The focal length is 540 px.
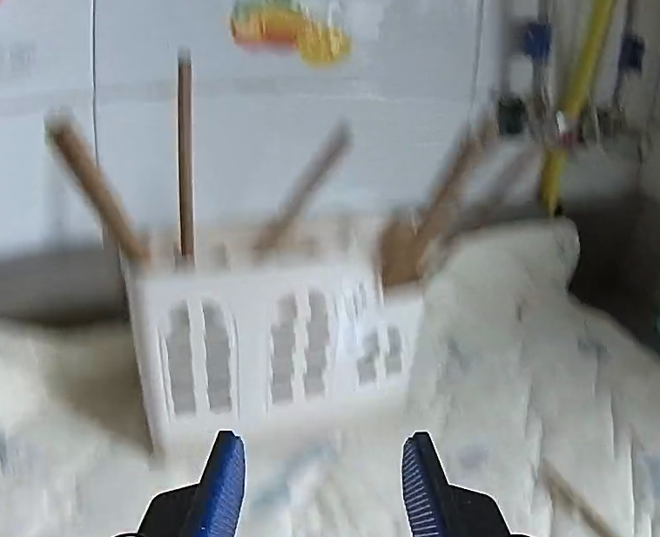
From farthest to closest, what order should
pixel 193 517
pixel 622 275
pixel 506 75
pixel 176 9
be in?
1. pixel 622 275
2. pixel 506 75
3. pixel 176 9
4. pixel 193 517

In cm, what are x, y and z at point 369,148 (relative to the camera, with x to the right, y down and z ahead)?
(3.4, -10.4, 45.6)

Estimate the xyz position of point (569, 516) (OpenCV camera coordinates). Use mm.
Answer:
(158, 159, 300)

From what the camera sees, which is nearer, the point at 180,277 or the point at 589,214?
the point at 180,277

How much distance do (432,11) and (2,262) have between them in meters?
0.40

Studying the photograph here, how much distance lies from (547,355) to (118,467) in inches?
15.22

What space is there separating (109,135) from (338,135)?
0.605 feet

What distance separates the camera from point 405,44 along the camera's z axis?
42.8 cm

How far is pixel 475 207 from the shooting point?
525 mm

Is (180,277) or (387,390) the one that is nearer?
(180,277)

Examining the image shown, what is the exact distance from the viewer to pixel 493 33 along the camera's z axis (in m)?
0.46

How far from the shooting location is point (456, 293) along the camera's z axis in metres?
0.51

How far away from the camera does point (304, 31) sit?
38.8cm

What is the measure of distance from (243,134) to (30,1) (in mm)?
193

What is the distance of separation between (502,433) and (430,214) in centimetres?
18.9

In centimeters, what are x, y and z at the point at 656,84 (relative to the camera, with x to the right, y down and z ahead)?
(43.3, -25.3, 59.0)

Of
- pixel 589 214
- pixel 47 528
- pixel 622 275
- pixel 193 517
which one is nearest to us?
pixel 193 517

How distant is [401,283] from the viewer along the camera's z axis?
337 mm

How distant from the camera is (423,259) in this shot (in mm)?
329

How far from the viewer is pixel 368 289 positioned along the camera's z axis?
326 mm

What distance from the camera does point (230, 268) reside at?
283 mm

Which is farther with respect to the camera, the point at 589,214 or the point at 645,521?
the point at 589,214

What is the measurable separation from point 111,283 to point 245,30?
0.699ft
